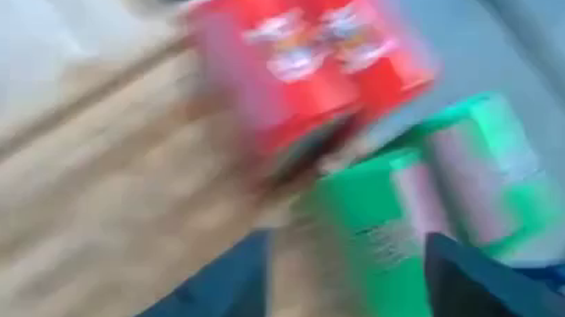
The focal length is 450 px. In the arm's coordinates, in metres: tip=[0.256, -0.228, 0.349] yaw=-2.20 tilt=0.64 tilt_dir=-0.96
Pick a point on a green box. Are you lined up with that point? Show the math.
Green box: pixel (433, 203)
Spot straight below the gripper: (254, 274)
Offset right in the picture ≈ 0.062 m
Offset up in the picture ≈ 0.028 m
Picture right, in the arm's axes = (cos(yaw), sin(yaw)) = (cos(-2.20), sin(-2.20)) = (-0.589, -0.808)
Picture up, in the arm's axes = (-sin(yaw), cos(yaw)) = (0.808, -0.589)
Move = offset right × picture right + offset up × picture up = 0.062 × (-0.589, -0.808) + 0.028 × (0.808, -0.589) = (-0.014, -0.067) m
New position = tip + move = (0.256, -0.228) + (-0.014, -0.067) = (0.242, -0.295) m
Distance to move = √((-0.014)² + (-0.067)²) = 0.068 m
Lined up (within 0.02 m)? 0.068 ≥ 0.02, so no
